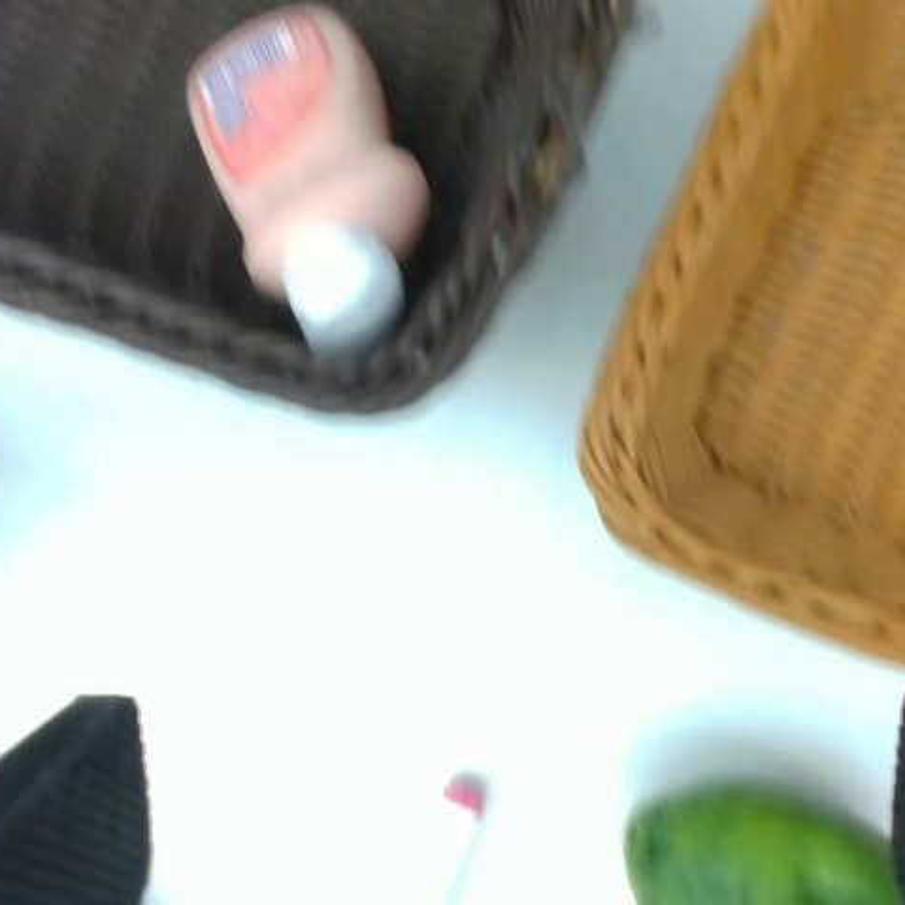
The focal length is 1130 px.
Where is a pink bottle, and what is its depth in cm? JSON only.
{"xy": [287, 104], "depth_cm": 30.5}
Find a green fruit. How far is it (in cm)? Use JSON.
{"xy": [732, 843], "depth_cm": 29.6}
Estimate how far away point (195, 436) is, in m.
0.37
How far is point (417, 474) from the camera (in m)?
0.36
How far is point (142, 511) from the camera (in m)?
0.36
